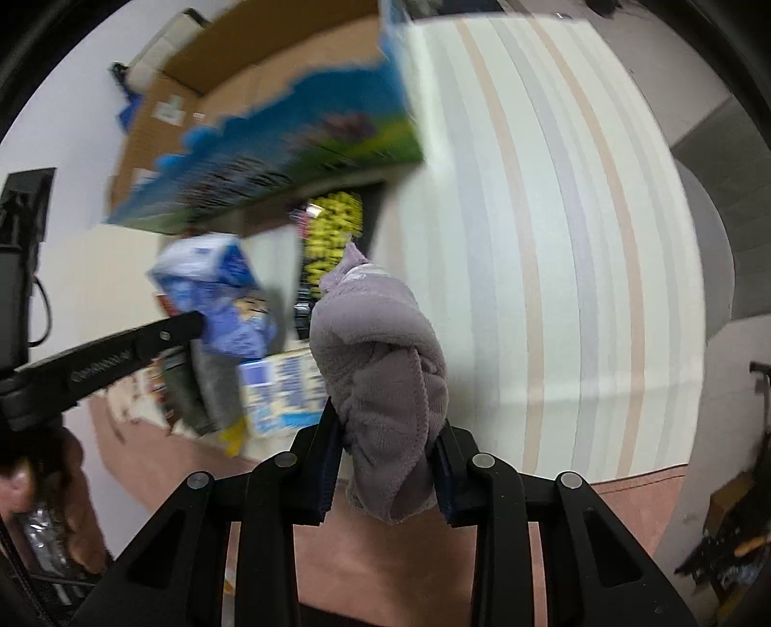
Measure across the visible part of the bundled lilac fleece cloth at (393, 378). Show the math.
Physical span ~ 4.0 cm
Edges: (327, 395), (446, 365)
Apparent span = sqrt((446 - 327)**2 + (395 - 365)**2) = 123 px
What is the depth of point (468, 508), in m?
0.063
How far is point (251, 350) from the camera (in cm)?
20.4
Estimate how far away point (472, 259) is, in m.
0.199
